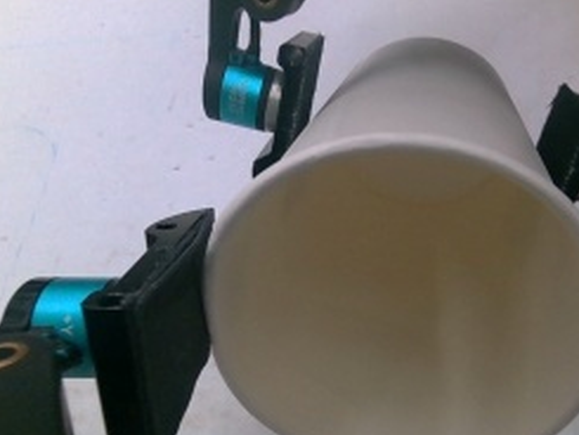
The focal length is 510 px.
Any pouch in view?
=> No
What's the range from the camera to pixel (532, 34)? Answer in metres. Roughly is fine.
=> 0.27 meters
i need the depth for the cup at (410, 299)
Answer in metres. Roughly is fine.
=> 0.11 meters
